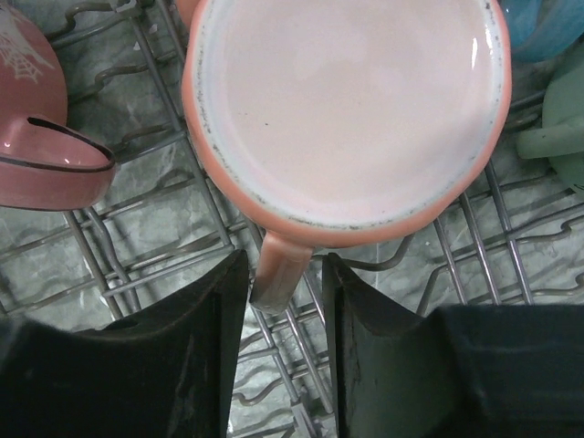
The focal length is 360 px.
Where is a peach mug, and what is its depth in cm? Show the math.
Pixel: (343, 118)
Edge pixels: (200, 156), (488, 156)
Apparent size = 488 - 200 = 288 px
Real size ~ 6.8 cm
Depth = focal length * real size / apparent size = 360 * 6.8 / 288 = 8.5 cm
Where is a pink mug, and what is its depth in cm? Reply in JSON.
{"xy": [53, 169], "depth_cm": 11.3}
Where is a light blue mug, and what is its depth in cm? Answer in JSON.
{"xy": [540, 34], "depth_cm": 11.6}
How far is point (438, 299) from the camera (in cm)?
19.1
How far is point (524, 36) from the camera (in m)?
0.136
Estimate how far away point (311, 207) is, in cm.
8.4
